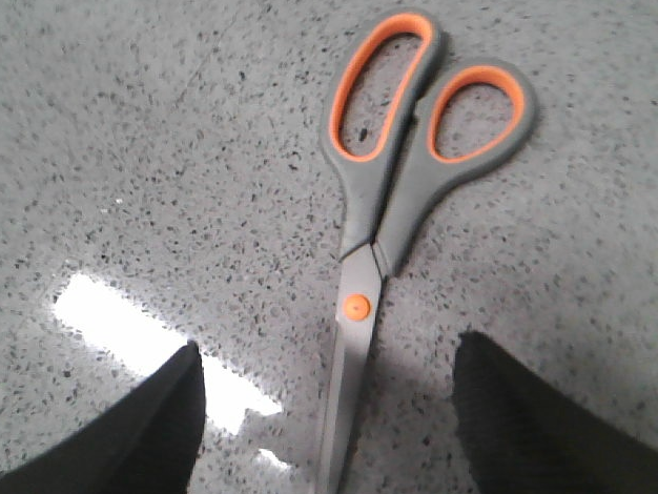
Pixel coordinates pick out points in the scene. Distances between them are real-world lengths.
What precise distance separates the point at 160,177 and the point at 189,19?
2.87 inches

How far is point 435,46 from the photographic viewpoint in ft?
0.66

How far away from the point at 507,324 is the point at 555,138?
2.98 inches

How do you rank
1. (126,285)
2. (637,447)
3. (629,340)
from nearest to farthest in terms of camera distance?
(637,447), (629,340), (126,285)

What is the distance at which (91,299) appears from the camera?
0.20 m

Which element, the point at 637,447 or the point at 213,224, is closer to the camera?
the point at 637,447

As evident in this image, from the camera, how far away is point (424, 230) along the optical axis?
19.9 cm

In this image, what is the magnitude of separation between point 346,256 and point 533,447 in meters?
0.12

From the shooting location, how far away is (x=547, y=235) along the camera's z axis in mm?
195

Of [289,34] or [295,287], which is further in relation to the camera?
[289,34]

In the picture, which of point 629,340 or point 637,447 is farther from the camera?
point 629,340

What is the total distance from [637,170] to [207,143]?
6.67 inches

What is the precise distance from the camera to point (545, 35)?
21.1cm

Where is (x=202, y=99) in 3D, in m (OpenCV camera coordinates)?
(-0.054, -0.063, 0.218)

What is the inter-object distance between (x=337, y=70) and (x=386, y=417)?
13.4cm

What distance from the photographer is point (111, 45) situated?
226 mm

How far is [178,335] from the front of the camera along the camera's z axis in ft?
0.65

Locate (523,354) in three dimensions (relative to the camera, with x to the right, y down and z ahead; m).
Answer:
(0.070, 0.039, 0.187)

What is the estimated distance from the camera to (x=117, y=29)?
0.23 m

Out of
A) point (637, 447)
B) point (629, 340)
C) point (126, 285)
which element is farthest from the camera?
point (126, 285)

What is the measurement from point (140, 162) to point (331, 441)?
0.13 meters

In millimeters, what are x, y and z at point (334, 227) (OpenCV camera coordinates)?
(2, -8, 203)

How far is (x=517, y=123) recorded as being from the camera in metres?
0.19
